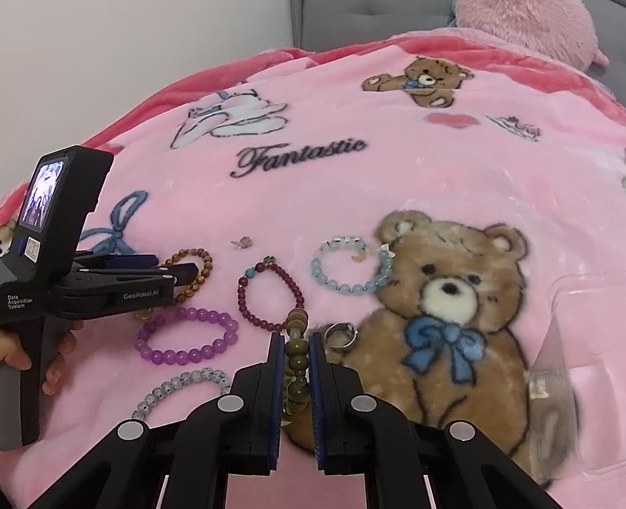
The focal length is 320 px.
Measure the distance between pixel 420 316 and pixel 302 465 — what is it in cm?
12.0

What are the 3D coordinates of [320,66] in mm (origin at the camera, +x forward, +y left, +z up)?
(642, -21, 425)

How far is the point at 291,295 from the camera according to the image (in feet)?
0.773

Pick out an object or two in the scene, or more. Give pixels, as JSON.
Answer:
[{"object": "olive wooden bead bracelet", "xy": [297, 353]}, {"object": "silver ring", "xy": [341, 334]}, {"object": "clear plastic tray", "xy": [621, 347]}]

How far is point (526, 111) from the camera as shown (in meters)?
0.436

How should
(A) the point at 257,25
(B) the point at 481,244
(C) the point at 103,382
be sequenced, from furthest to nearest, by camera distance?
(A) the point at 257,25
(B) the point at 481,244
(C) the point at 103,382

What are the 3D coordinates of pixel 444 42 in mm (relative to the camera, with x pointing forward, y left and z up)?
(570, -305, 481)

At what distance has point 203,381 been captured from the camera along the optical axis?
18.5 cm

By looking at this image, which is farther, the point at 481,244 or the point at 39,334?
the point at 481,244

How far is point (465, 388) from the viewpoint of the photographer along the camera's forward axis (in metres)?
0.161

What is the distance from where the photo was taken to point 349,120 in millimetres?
434

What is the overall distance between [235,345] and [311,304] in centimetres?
6.0

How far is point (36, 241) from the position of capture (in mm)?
131

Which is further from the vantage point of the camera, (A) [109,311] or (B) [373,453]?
(A) [109,311]

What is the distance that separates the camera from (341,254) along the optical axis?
0.260m

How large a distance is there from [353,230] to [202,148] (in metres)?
0.266

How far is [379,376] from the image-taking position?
176 millimetres

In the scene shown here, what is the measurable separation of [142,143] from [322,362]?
1.814 feet
